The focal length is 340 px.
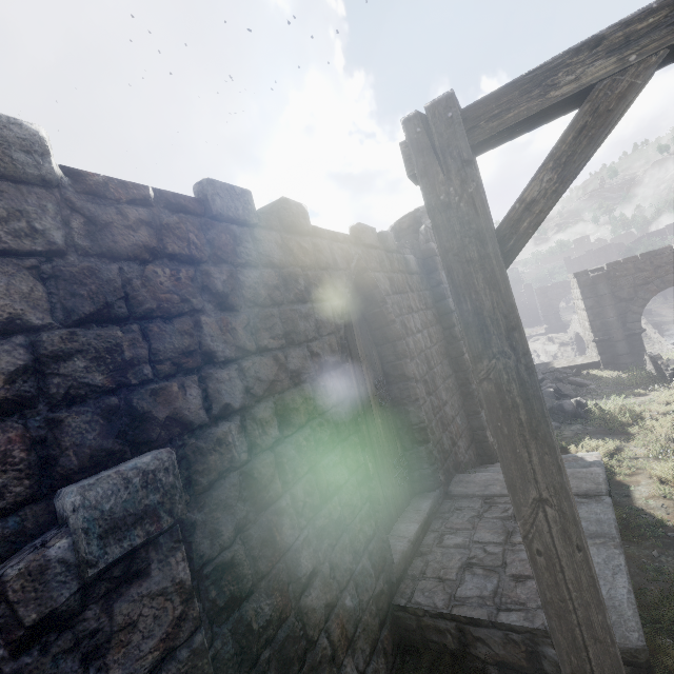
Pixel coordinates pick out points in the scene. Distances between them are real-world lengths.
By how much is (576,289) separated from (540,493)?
21504mm

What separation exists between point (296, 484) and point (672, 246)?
24.7m

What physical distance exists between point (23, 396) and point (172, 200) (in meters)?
1.68

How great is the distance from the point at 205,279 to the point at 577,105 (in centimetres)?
257

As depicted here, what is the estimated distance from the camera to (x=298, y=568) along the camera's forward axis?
2.89m

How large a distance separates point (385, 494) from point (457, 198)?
4574 millimetres

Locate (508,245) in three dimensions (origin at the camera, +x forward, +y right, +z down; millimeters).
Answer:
(1690, 858, -457)

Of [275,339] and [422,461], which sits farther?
[422,461]

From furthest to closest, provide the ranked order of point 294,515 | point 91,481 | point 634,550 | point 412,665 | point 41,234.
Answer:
1. point 634,550
2. point 412,665
3. point 294,515
4. point 41,234
5. point 91,481

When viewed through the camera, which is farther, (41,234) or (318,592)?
(318,592)

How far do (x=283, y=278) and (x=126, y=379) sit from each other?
1905 mm

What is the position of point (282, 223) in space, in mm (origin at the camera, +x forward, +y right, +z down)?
(3729, -600, -1253)

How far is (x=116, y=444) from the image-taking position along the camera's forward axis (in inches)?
75.2

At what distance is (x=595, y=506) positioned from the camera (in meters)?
4.64

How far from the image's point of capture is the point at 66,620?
4.65 ft

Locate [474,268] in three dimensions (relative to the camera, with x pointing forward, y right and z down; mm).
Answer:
(1732, 707, -355)

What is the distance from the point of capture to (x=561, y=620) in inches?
68.5

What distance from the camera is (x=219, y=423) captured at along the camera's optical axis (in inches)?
100

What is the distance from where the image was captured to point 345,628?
3.22 m

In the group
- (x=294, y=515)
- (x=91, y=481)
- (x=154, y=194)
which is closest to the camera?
(x=91, y=481)

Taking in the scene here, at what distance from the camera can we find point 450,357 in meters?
8.20

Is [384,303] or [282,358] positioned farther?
[384,303]

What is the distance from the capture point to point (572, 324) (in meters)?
35.6
